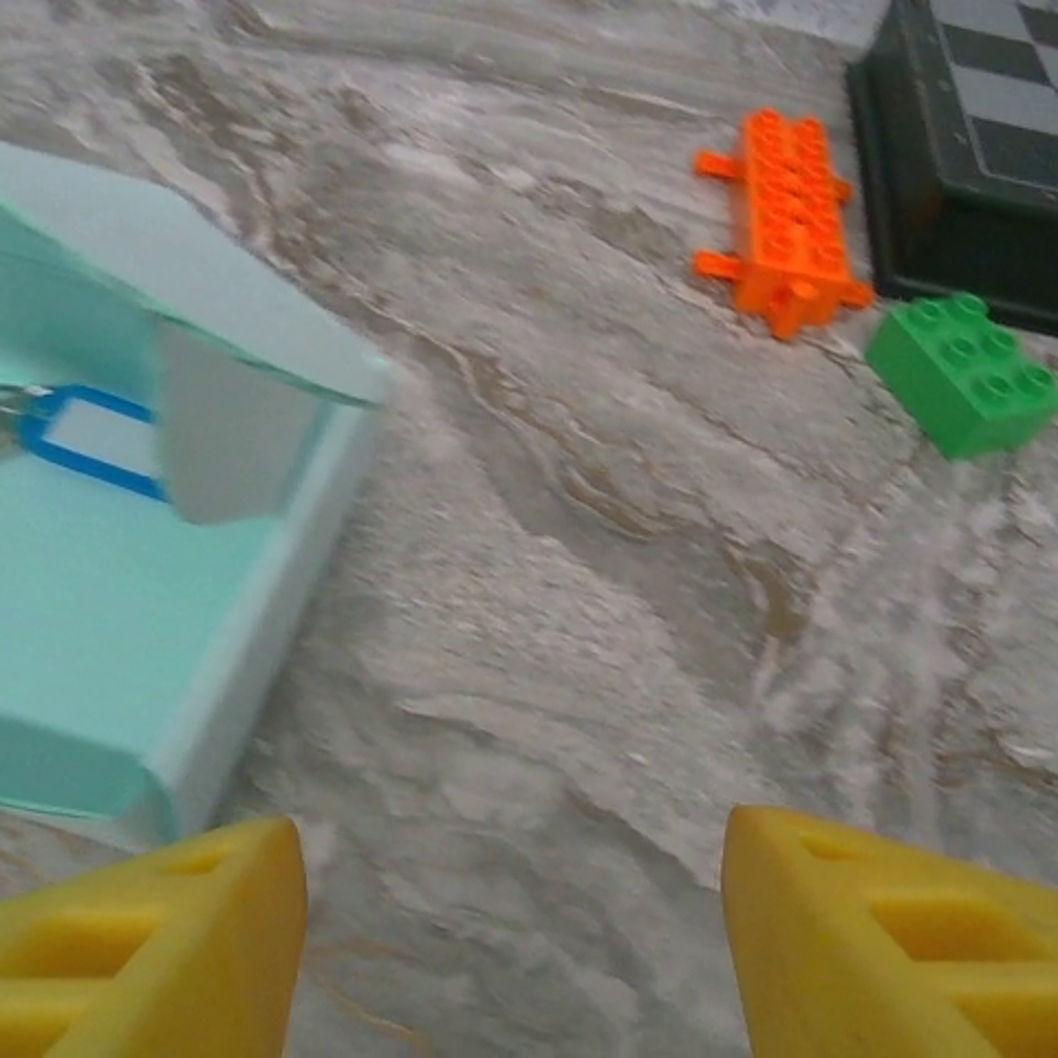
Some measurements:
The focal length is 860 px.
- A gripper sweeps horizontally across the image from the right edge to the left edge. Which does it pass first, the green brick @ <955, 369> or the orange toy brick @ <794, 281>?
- The green brick
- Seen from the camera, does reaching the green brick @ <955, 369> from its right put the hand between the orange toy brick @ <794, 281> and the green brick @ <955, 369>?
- No
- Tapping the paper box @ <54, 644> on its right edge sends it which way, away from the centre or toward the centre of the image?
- Away from the centre
